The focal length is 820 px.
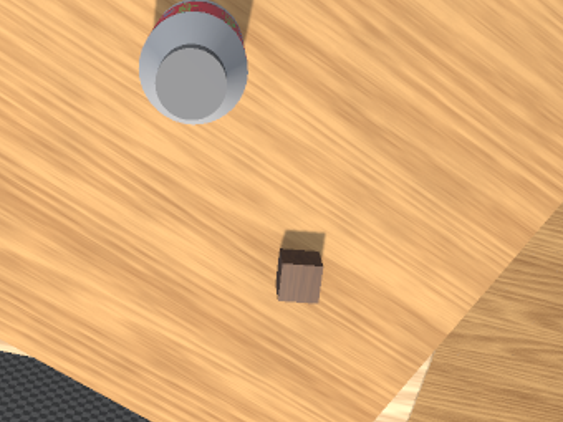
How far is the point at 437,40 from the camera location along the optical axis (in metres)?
0.464

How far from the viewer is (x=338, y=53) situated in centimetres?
46.2

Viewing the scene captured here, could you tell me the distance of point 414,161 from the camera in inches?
19.12

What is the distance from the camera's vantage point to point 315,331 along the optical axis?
1.698ft

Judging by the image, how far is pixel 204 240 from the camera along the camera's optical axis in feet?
1.615

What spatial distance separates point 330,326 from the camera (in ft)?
1.697

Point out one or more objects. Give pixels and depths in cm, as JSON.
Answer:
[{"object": "cube", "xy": [298, 275], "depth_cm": 47.8}, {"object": "bottle", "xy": [194, 63], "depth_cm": 34.3}]

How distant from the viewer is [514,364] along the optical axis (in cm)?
123.6

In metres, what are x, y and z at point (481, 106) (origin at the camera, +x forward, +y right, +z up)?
(0.478, 0.114, 0.059)

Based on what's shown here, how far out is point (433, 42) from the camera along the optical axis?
1.523 ft

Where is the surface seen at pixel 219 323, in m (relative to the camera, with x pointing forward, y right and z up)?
(0.511, -0.039, -0.071)
